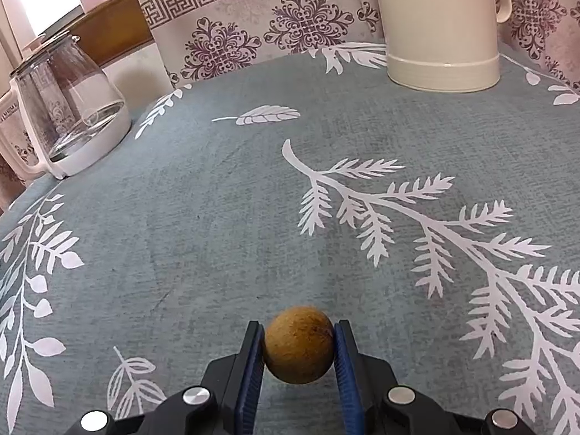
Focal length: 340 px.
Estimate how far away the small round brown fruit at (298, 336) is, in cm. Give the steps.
Actual size: about 2.7 cm
Edges: (298, 306), (298, 384)
Size in the image = 384 - 306 = 78 px
Distance = focal length * actual size / size in the image = 340 * 2.7 / 78 = 11.8 cm
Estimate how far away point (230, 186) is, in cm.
24.5
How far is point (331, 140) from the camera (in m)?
0.25
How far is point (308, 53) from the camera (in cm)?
43.0
